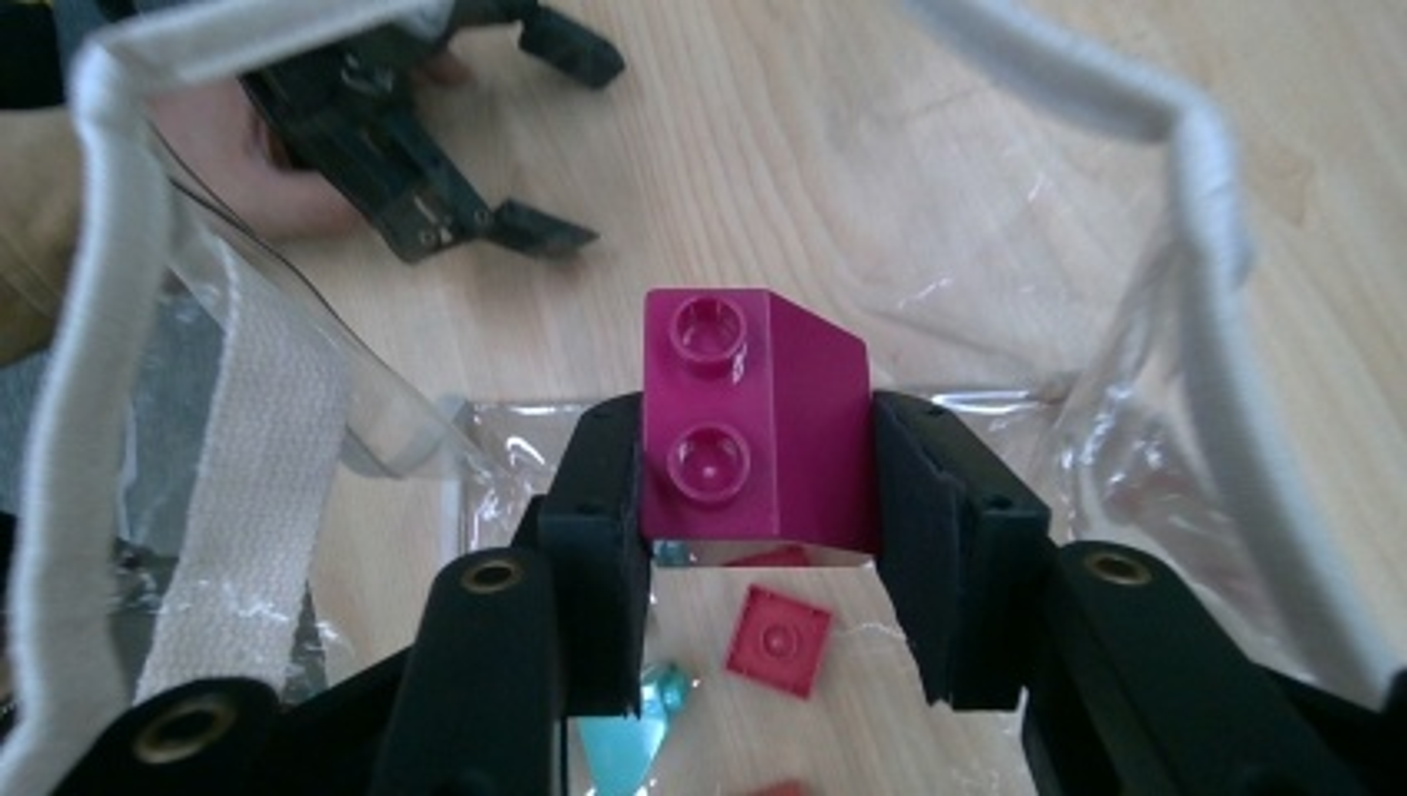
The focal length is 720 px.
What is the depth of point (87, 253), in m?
0.099
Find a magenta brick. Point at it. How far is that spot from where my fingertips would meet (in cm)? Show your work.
Where the fingertips would meet: pixel (759, 440), depth ≈ 11.2 cm
Magenta brick: pixel (754, 426), depth ≈ 8.7 cm
Ahead = object depth - fingertip depth = 8.7 - 11.2 = -2.5 cm
Right of the fingertips ≈ -0.3 cm
Down from the fingertips ≈ -0.3 cm
Total distance = √(ahead² + right² + down²) = √((-2.5)² + (-0.3)² + (-0.3)²) = 2.5 cm
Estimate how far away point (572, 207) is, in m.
0.305
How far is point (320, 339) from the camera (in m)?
0.151
